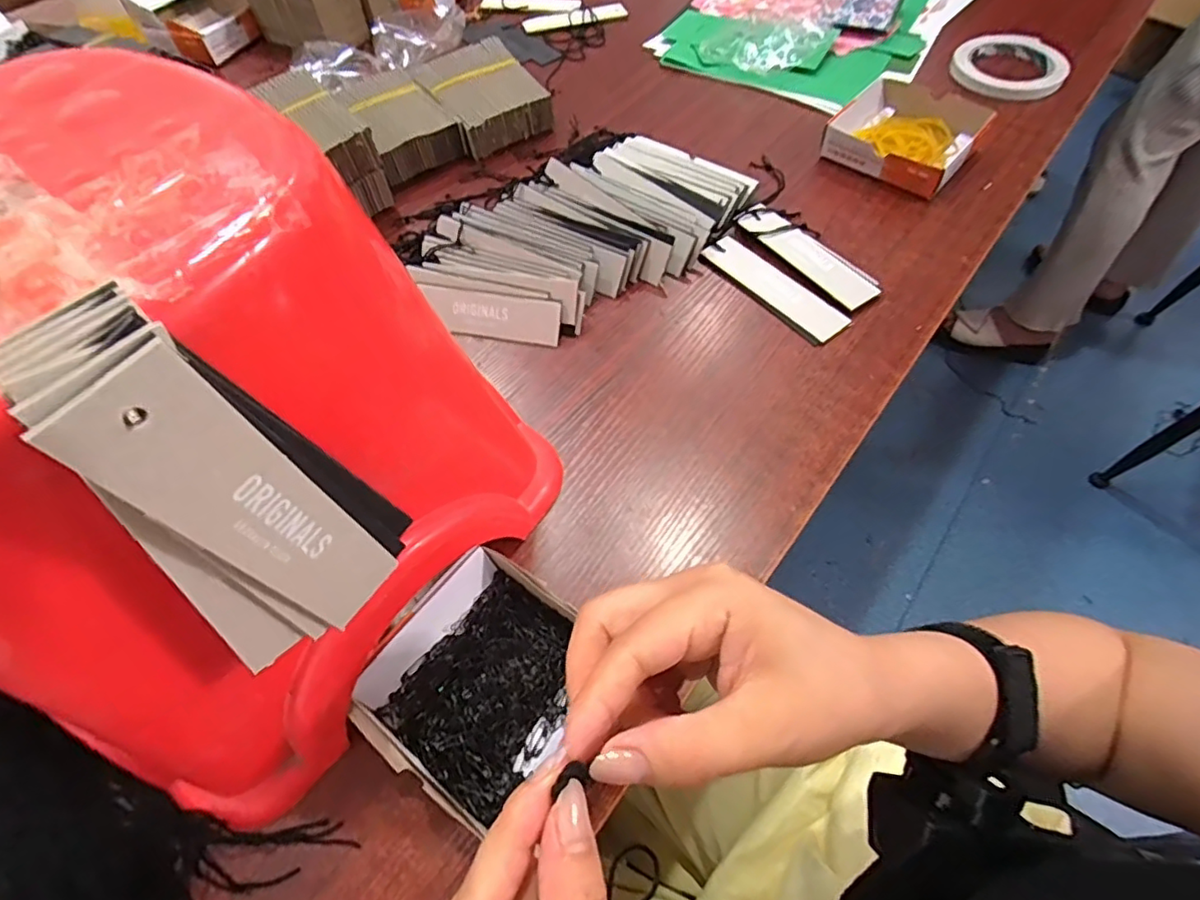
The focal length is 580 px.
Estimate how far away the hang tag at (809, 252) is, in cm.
46.2
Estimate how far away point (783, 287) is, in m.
0.446
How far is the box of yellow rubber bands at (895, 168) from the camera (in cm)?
53.7
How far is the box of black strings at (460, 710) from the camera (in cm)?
29.9
